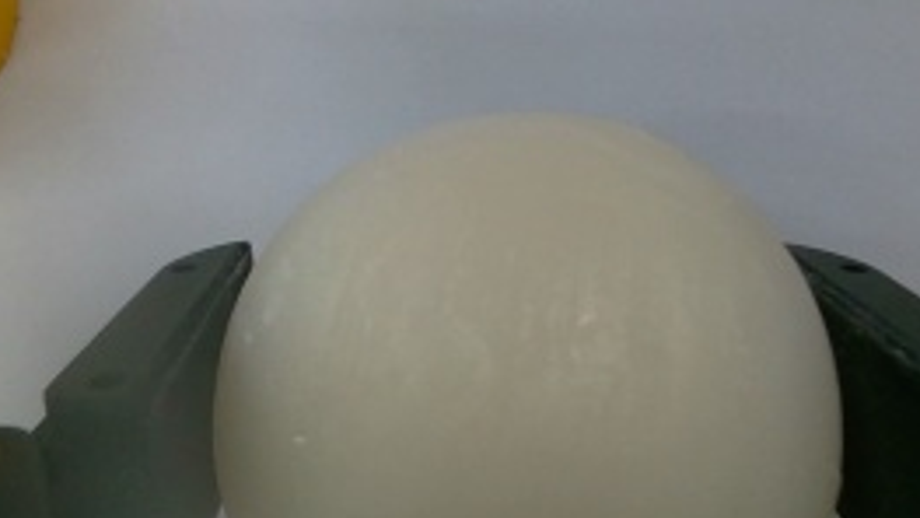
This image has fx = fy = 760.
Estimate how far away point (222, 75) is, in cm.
17.2
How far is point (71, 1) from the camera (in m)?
0.186
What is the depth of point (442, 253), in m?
0.074
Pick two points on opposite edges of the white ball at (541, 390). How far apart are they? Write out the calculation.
Physical size ≈ 6.3 cm
Opposite edges: (222, 390), (834, 390)
Apparent size = 834 − 222 = 612 px
